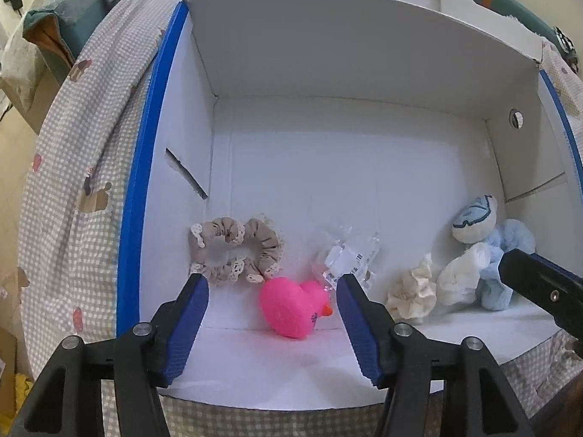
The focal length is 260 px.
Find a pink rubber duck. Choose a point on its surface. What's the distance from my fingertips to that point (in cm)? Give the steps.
Where the fingertips would meet: at (271, 277), depth ~ 13.1 cm
Pink rubber duck: at (292, 308), depth ~ 16.1 cm
Ahead = object depth - fingertip depth = 16.1 - 13.1 = 3.0 cm
Right of the fingertips ~ 1.3 cm
Down from the fingertips ~ 3.0 cm
Distance = sqrt(ahead**2 + right**2 + down**2) = sqrt(3.0**2 + 1.3**2 + 3.0**2) = 4.4 cm
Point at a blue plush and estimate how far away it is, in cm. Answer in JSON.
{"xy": [488, 285], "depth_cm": 16.5}
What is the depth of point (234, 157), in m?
0.23
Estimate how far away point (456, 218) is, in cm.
20.1
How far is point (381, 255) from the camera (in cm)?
20.3
